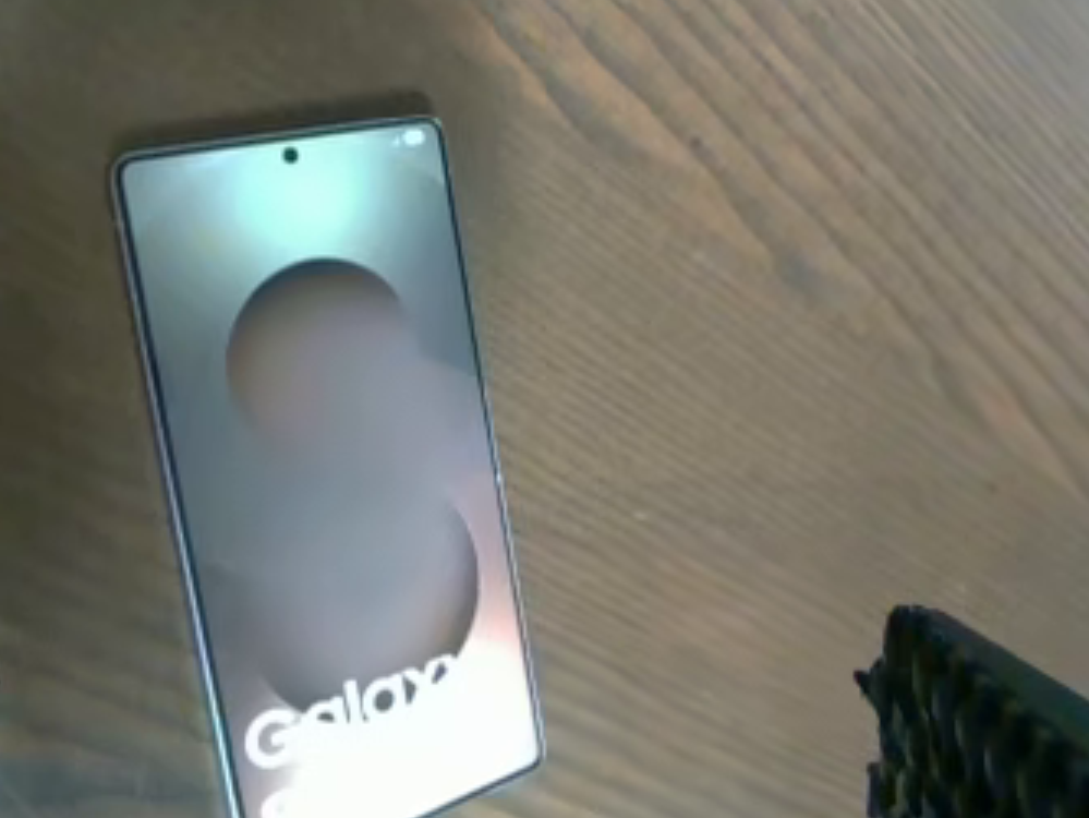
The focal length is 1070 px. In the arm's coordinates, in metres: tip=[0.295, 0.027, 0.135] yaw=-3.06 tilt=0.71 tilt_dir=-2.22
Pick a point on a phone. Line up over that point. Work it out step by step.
Phone: at (292, 250)
Going straight down, the gripper lands at: (91, 478)
Offset right in the picture ≈ 0.038 m
Offset up in the picture ≈ 0.049 m
Picture right, in the arm's axes = (cos(yaw), sin(yaw)) = (cos(-3.06), sin(-3.06)) = (-0.997, -0.082)
Picture up, in the arm's axes = (-sin(yaw), cos(yaw)) = (0.082, -0.997)
Move = offset right × picture right + offset up × picture up = 0.038 × (-0.997, -0.082) + 0.049 × (0.082, -0.997) = (-0.034, -0.052) m
Target = tip + move = (0.295, 0.027) + (-0.034, -0.052) = (0.261, -0.025) m
Distance to move = √((-0.034)² + (-0.052)²) = 0.062 m
Lined up already (within 0.02 m)? 0.062 ≥ 0.02, so no
